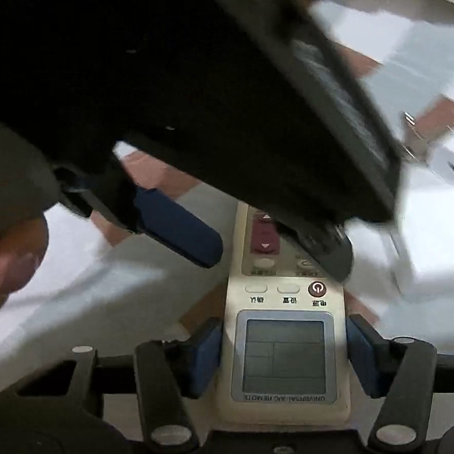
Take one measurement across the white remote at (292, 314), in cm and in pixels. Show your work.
Real span ≈ 4.5 cm
Edge pixels: (225, 313), (345, 316)
Span in the image = √((345 − 225)² + (316 − 313)²) = 120 px
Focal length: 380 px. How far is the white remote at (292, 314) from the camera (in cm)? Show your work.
Distance = focal length × real span ÷ span in the image = 380 × 4.5 ÷ 120 = 14.2 cm
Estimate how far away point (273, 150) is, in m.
0.066
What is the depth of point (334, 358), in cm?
13.2
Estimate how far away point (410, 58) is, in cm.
31.1
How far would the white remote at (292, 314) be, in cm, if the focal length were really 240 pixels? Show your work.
Distance = focal length × real span ÷ span in the image = 240 × 4.5 ÷ 120 = 9.0 cm
